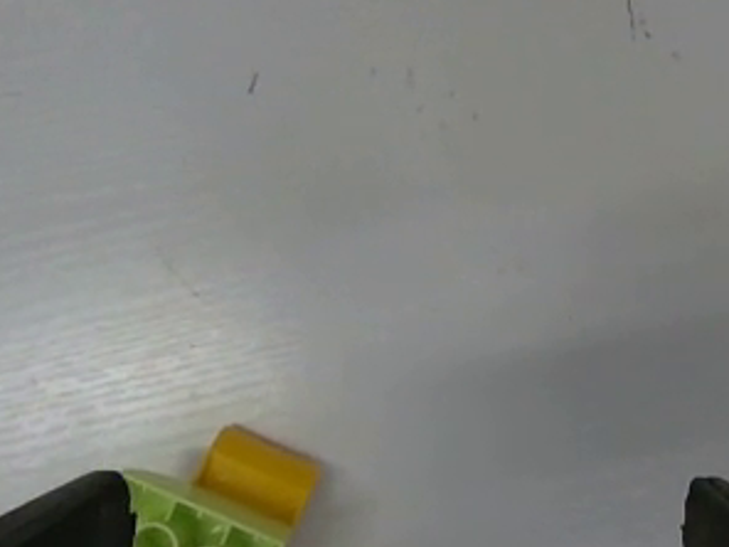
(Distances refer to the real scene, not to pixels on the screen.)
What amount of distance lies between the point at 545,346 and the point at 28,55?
177 millimetres

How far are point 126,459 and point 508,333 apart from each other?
0.122m

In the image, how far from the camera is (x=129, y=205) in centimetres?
29.8

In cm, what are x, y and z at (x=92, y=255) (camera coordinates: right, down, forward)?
(-8.1, -0.5, 29.8)

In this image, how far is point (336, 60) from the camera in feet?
0.981

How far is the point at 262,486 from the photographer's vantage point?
0.274 metres

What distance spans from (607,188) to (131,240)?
5.68 inches

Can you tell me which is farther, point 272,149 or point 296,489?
point 272,149

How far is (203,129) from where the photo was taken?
0.299 metres

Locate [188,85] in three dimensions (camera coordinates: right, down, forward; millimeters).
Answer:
(-52, -55, 300)

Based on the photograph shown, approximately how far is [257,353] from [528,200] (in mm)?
94

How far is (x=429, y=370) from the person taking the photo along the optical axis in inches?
11.53

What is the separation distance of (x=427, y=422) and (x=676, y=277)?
0.290ft

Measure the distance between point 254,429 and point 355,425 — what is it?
3.1 cm

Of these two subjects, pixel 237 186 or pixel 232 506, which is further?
pixel 237 186

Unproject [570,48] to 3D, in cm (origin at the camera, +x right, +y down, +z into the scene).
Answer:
(6.3, -6.8, 29.7)

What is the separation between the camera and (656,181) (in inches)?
11.57

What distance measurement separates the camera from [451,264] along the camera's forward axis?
0.294 m

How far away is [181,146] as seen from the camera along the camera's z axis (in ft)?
0.981

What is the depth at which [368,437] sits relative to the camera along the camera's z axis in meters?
0.292

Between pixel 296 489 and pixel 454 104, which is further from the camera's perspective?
pixel 454 104
